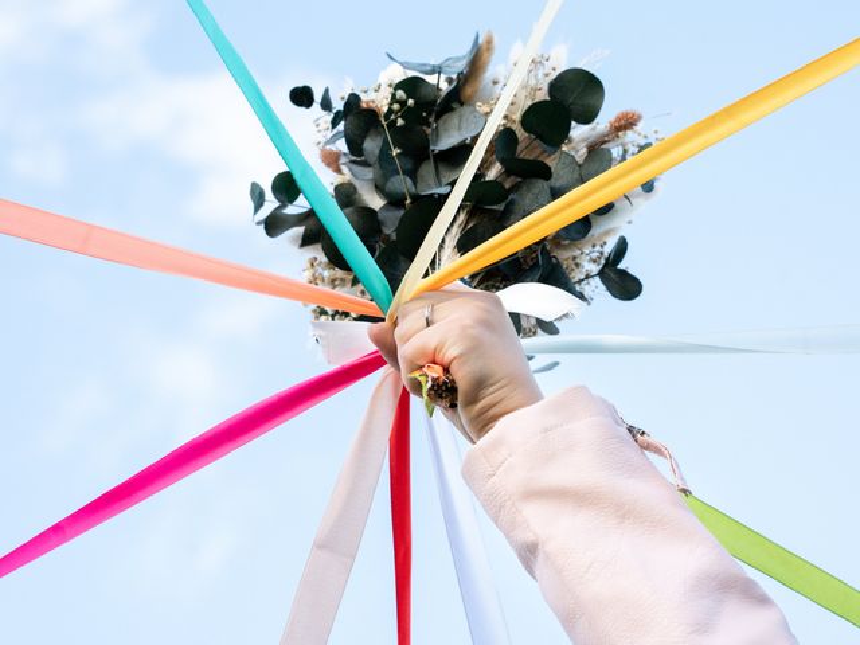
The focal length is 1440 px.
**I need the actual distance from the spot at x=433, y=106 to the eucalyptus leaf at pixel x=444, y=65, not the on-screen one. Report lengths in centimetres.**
3.5

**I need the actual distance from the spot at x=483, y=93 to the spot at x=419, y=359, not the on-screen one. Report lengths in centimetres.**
40.5

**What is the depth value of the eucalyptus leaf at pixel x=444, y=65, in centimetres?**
109.5

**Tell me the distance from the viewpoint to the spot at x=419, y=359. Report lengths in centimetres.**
75.0

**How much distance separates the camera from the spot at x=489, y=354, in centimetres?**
73.4

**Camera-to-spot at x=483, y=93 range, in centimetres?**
110.3

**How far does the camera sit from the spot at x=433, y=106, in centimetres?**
108.7

